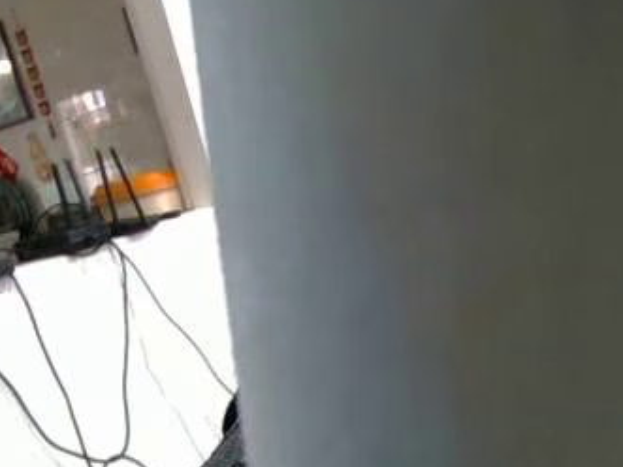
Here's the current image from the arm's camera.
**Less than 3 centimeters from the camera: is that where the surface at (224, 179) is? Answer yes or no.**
no

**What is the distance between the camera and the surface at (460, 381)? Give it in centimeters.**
Roughly 4.5 centimeters from the viewpoint.

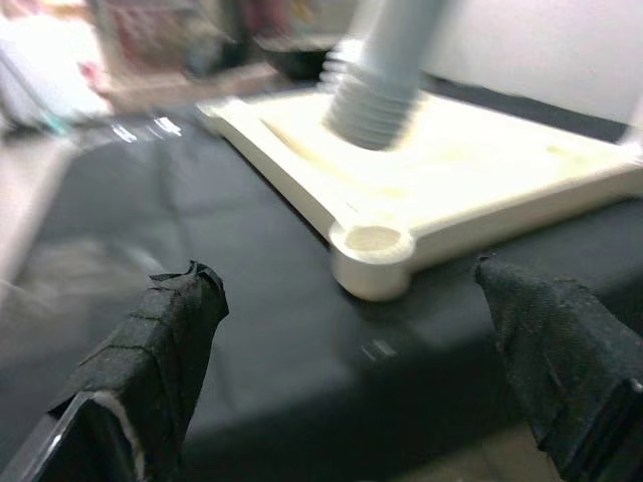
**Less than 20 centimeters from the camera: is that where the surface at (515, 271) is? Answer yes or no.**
yes

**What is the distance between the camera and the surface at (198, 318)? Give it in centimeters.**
Roughly 8.7 centimeters from the viewpoint.

